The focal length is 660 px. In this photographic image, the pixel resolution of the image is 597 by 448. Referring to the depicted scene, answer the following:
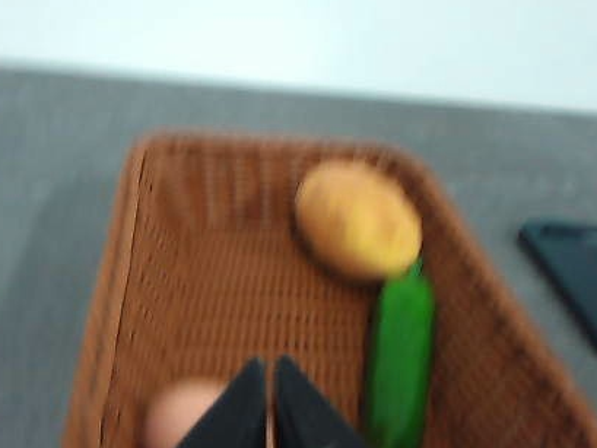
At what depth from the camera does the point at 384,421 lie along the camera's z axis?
0.29 meters

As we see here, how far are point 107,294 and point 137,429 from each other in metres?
0.06

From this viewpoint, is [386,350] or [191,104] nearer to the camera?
[386,350]

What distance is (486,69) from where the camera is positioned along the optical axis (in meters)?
0.75

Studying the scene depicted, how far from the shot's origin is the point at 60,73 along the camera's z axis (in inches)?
26.82

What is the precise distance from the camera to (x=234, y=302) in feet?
1.25

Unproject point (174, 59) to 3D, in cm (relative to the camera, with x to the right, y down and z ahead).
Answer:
(-13.2, -17.5, 69.7)

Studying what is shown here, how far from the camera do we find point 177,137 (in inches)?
16.94

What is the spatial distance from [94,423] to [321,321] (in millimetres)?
171

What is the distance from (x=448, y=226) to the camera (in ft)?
1.24

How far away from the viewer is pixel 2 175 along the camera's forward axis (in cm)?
48.0

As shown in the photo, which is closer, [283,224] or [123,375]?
[123,375]

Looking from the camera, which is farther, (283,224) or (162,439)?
(283,224)

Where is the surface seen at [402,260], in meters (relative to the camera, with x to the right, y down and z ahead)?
(0.058, 0.021, 0.375)

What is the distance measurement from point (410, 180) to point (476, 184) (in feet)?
0.55

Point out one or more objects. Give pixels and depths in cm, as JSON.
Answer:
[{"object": "orange-yellow fruit", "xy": [358, 221], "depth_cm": 37.6}, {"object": "wicker basket", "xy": [218, 292], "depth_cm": 38.8}, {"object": "green pepper", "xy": [400, 368], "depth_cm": 31.1}, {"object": "egg", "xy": [175, 419], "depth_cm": 25.4}]

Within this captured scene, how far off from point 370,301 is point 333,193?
6.8 cm

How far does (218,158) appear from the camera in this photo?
0.44 metres
